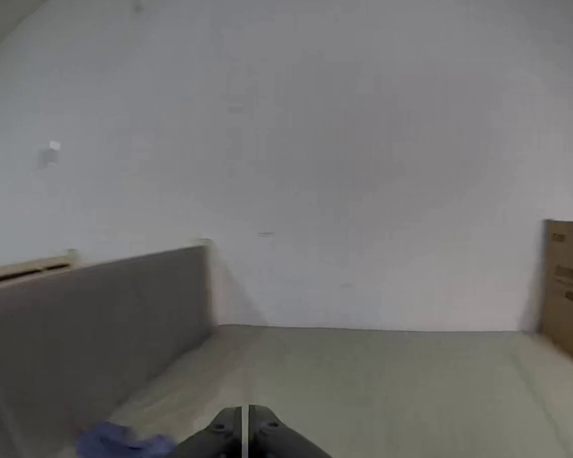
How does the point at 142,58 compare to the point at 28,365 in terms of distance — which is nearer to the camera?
the point at 28,365

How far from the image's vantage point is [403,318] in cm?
109.6

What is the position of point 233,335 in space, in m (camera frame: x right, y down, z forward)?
(-0.206, 0.414, 1.063)

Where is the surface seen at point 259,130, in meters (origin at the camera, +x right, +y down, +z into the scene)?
(-0.104, -0.418, 1.185)

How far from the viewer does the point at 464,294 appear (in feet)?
3.459

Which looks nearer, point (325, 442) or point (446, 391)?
point (325, 442)

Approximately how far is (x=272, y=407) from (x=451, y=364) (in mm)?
579

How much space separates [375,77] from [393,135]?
26.2 cm

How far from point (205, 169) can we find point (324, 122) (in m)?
0.539

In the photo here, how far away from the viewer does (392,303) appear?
1.106m

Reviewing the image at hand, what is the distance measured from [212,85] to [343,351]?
48.19 inches

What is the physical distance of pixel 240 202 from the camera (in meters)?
1.202

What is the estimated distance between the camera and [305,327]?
3.742 ft

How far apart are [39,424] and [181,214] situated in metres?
1.031

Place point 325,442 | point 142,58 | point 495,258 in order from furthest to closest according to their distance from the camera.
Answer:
point 142,58 > point 495,258 > point 325,442

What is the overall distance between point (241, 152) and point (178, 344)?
803 millimetres

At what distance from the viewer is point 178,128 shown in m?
1.240

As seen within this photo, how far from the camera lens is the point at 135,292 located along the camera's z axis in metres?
0.679

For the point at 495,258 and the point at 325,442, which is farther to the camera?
the point at 495,258

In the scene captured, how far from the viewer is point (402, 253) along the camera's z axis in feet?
3.618

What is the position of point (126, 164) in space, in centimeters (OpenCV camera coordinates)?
(-77.4, -35.6, 128.4)

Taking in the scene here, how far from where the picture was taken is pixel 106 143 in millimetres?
1301

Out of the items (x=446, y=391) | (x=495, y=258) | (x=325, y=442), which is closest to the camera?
(x=325, y=442)
